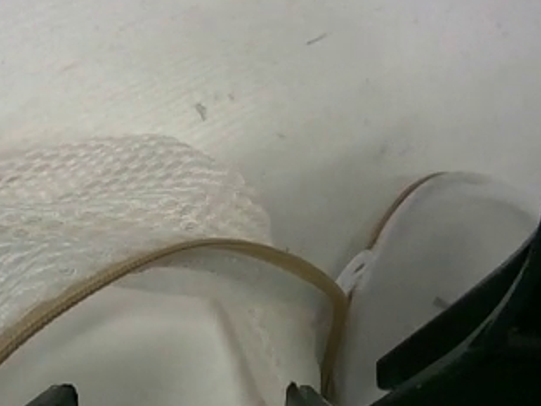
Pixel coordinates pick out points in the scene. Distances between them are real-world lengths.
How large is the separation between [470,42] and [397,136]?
6.2 centimetres

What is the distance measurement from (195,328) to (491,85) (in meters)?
0.19

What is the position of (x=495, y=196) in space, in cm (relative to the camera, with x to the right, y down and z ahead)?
(10.5, -0.2, 32.8)

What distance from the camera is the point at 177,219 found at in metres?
0.26

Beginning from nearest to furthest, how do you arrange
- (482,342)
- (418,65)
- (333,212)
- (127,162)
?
1. (482,342)
2. (127,162)
3. (333,212)
4. (418,65)

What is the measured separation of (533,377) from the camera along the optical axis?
0.16 m

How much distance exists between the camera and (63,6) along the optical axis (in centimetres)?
27.4

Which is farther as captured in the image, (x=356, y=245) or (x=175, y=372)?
(x=356, y=245)

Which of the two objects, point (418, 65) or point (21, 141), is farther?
point (418, 65)

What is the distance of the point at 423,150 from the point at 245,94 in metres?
0.09

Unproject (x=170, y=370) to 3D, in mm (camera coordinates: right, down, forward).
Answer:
(-37, 62, 244)

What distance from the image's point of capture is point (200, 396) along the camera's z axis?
0.812 feet

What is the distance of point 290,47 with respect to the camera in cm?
30.5

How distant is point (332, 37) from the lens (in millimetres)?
313

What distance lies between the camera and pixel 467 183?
1.061ft

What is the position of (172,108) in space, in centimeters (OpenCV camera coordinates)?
(-4.1, -3.8, 28.3)

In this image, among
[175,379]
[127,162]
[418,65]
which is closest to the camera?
[175,379]

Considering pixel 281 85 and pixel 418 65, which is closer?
pixel 281 85

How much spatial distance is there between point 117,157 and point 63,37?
0.170 ft

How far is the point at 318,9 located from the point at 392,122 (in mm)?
60

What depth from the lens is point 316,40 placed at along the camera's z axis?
310 millimetres

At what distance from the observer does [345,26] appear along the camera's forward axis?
1.035ft

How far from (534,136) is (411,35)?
0.08 metres
